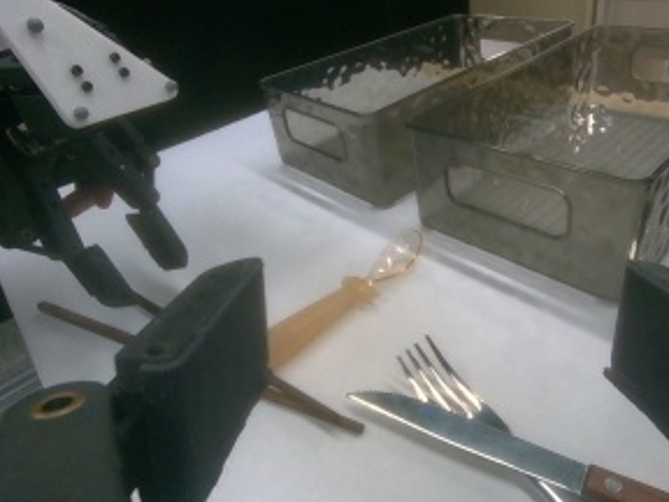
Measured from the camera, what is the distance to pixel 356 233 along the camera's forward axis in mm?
368

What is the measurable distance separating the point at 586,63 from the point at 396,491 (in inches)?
16.38

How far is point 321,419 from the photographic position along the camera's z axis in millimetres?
239

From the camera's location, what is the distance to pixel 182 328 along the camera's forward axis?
75mm

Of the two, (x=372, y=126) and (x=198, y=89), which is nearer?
(x=372, y=126)

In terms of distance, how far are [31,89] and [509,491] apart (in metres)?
0.269

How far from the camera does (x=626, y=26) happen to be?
16.27 inches

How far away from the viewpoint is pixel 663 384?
0.261 ft

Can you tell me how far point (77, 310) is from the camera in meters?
0.356

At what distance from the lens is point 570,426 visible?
8.16 inches

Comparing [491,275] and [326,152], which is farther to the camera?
[326,152]

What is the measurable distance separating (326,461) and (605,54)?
1.403ft

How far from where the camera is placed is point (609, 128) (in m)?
0.421

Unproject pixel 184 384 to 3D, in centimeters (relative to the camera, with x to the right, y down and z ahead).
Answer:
(-1.9, 1.7, 6.7)

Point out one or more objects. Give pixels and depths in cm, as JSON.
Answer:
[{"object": "blade", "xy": [461, 433], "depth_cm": 20.9}]

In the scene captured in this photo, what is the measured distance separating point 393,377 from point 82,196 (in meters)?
0.216

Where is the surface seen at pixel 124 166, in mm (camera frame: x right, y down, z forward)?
(-119, -49, 305)

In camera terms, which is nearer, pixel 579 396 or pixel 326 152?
pixel 579 396
